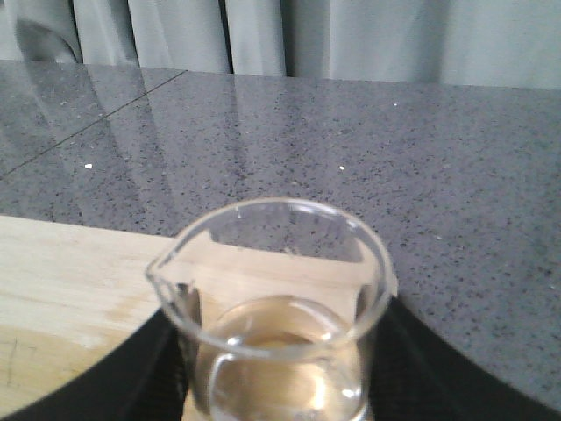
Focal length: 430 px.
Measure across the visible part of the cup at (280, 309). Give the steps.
Physical span ≈ 5.1 cm
Edges: (163, 309), (384, 309)
Apparent span = 384 − 163 = 221 px
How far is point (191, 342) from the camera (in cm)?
9.5
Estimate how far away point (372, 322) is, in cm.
10.4
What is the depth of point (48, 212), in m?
0.256
